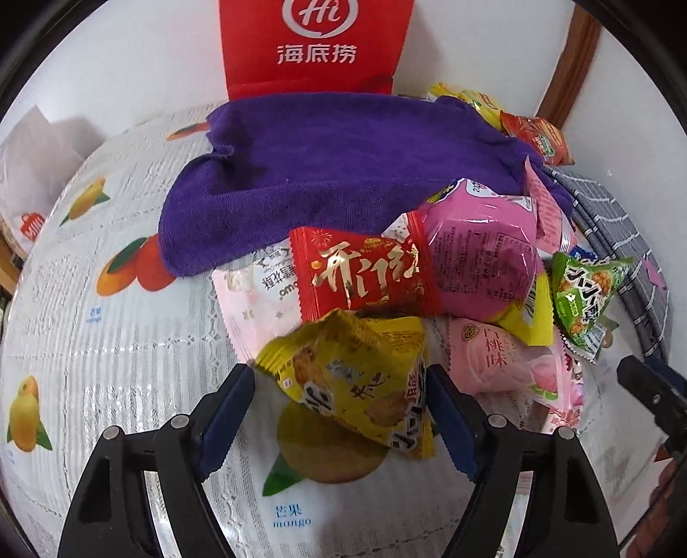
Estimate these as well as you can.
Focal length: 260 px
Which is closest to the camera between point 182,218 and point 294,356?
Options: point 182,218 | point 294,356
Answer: point 294,356
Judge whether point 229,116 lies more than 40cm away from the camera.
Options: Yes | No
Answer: No
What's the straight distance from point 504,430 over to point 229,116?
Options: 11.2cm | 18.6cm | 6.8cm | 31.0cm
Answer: 31.0cm
